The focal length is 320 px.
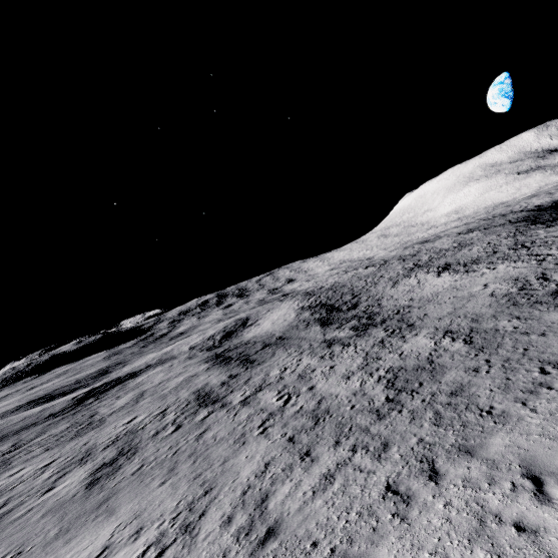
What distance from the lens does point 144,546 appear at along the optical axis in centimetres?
927

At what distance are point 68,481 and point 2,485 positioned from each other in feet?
26.5

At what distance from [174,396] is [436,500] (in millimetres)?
26454

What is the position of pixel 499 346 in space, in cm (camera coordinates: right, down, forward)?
(1034, 319, 1462)

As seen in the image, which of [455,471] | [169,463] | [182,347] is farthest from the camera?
[182,347]

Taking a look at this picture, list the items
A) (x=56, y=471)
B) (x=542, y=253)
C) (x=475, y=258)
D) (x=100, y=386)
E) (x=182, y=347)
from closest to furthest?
(x=56, y=471) < (x=542, y=253) < (x=475, y=258) < (x=100, y=386) < (x=182, y=347)

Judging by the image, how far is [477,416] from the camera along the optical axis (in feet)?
30.1

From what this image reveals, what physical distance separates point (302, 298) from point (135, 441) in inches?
1926

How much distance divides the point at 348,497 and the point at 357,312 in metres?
33.7

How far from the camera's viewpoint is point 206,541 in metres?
8.36

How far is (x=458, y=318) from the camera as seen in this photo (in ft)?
73.4

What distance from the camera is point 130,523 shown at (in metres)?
11.0

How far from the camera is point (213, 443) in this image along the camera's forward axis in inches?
616

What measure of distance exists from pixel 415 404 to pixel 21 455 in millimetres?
32980

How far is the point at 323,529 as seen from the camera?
6976 millimetres

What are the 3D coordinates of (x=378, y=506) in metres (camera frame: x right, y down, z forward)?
(2.23, 5.11, 6.98)

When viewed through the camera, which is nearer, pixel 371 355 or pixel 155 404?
pixel 371 355

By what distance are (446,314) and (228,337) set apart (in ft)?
134

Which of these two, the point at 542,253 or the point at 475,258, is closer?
the point at 542,253

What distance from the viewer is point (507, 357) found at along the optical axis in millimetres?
12968

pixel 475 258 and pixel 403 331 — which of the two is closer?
pixel 403 331

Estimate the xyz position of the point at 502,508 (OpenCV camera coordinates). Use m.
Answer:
(4.03, 4.15, 5.55)

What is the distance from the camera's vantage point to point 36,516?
1505 centimetres
